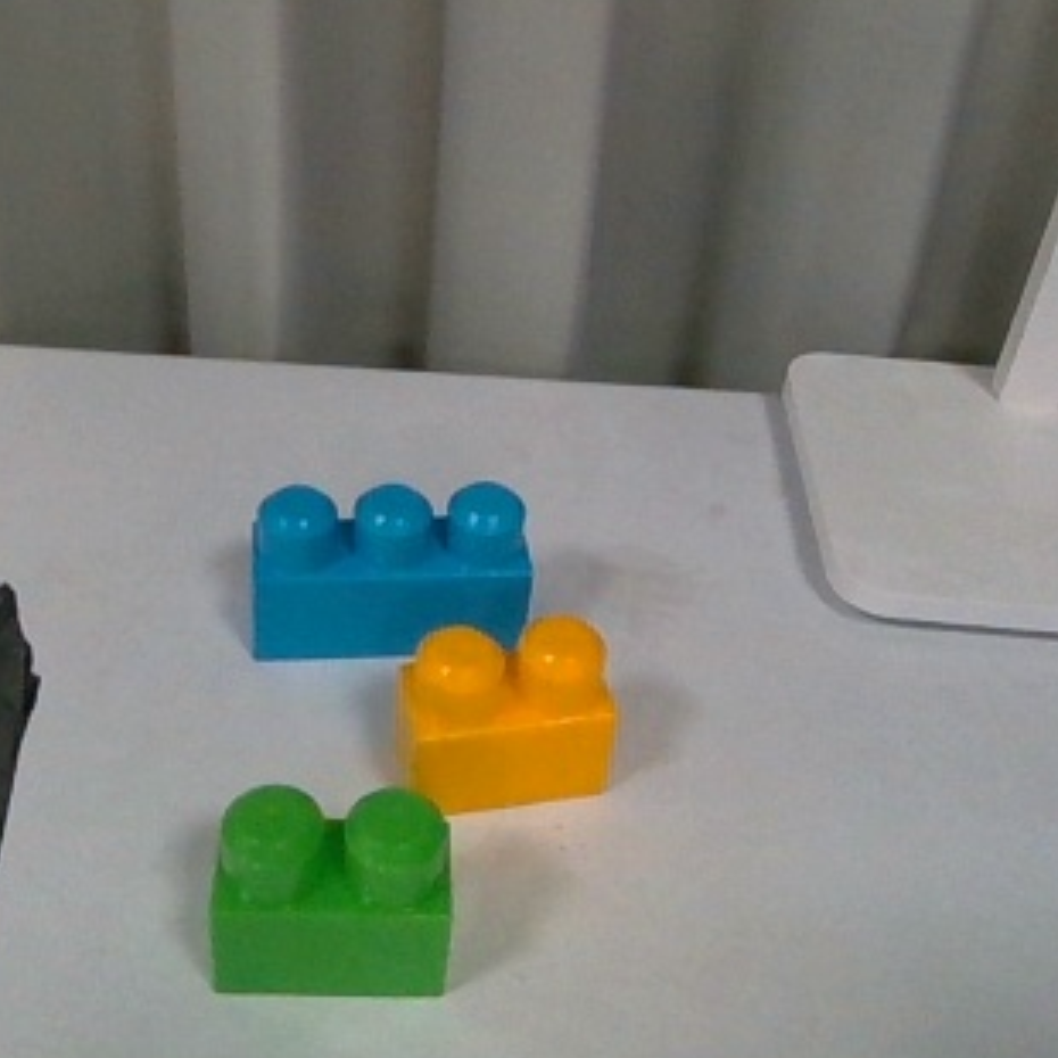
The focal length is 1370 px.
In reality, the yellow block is 2.6 inches wide.
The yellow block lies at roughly 16.3 inches from the camera.
